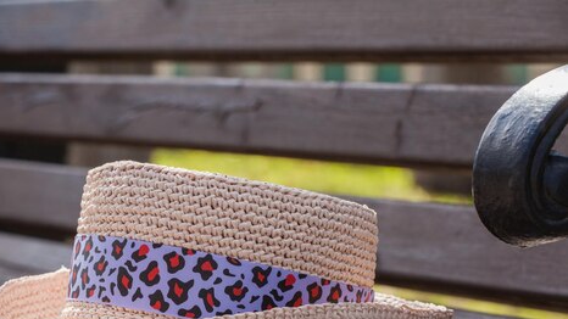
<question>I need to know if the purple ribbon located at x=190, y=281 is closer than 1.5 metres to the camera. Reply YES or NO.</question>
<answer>YES</answer>
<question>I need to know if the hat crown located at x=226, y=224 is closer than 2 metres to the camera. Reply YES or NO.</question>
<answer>YES</answer>
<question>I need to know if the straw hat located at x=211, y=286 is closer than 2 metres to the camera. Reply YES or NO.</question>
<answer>YES</answer>
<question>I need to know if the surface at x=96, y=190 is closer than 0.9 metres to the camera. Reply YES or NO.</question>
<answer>NO</answer>
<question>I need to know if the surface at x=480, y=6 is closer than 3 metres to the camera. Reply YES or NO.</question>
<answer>YES</answer>
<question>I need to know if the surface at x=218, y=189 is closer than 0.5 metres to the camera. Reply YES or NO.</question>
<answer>NO</answer>
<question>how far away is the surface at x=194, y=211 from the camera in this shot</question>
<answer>roughly 1.069 metres</answer>
